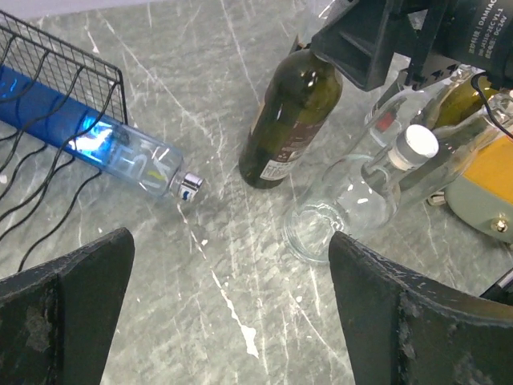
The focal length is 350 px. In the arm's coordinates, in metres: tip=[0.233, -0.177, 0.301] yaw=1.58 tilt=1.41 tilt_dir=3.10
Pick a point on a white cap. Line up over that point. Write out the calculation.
White cap: at (419, 143)
Where the gripper would land: (172, 331)
Offset right in the picture ≈ 0.172 m
Offset up in the picture ≈ 0.124 m
Picture right, in the arm's axes = (cos(yaw), sin(yaw)) = (cos(1.58), sin(1.58)) = (-0.009, 1.000)
Picture up, in the arm's axes = (-sin(yaw), cos(yaw)) = (-1.000, -0.009)
Move = offset right × picture right + offset up × picture up = 0.172 × (-0.009, 1.000) + 0.124 × (-1.000, -0.009) = (-0.126, 0.171) m
New position = tip + move = (0.233, -0.177) + (-0.126, 0.171) = (0.107, -0.006) m
Distance to move = √((-0.126)² + 0.171²) = 0.212 m
Lined up to begin with (within 0.02 m)? 0.212 ≥ 0.02, so no
